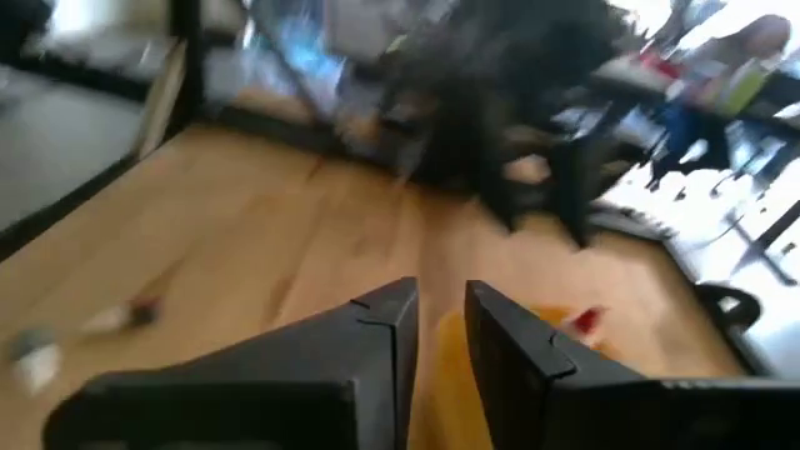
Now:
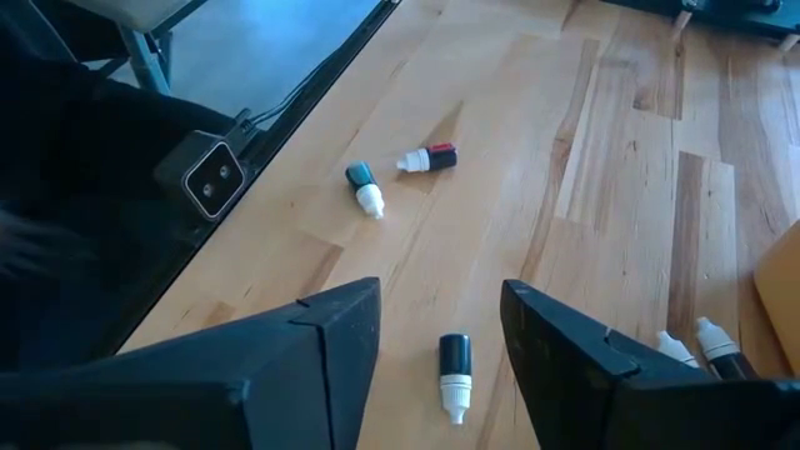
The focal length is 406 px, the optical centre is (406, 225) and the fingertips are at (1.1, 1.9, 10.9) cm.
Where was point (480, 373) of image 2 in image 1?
out of view
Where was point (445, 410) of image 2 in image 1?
out of view
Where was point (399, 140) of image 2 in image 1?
[100, 299]
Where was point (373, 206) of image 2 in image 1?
[30, 378]
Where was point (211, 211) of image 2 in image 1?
out of view
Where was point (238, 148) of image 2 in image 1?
out of view
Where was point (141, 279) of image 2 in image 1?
out of view
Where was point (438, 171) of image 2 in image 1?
[135, 330]
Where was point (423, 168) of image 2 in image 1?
[117, 328]
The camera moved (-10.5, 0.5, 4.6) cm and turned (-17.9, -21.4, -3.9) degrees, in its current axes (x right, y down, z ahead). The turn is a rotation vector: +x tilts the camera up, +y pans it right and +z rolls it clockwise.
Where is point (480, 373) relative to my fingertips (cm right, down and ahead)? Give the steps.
In image 1: out of view, so can't triangulate
Estimated depth ≈ 24.4 cm
Right of the camera = (x - centre x) × depth / focal length = (480 - 406) × 24.4 / 406 = 4.4 cm
Down from the camera = (y - centre y) × depth / focal length = (373 - 225) × 24.4 / 406 = 8.9 cm
Offset = (right, down, depth) - fingertips = (4.4, 8.9, 24.4) - (1.1, 1.9, 10.9) = (3.3, 7.0, 13.5) cm
Between the fingers? no
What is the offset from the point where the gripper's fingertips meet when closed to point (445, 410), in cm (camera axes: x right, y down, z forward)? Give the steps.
In image 1: out of view, so can't triangulate
Estimated depth ≈ 23.2 cm
Right of the camera = (x - centre x) × depth / focal length = (445 - 406) × 23.2 / 406 = 2.2 cm
Down from the camera = (y - centre y) × depth / focal length = (410 - 225) × 23.2 / 406 = 10.6 cm
Offset = (right, down, depth) - fingertips = (2.2, 10.6, 23.2) - (1.1, 1.9, 10.9) = (1.1, 8.7, 12.3) cm
Between the fingers? no
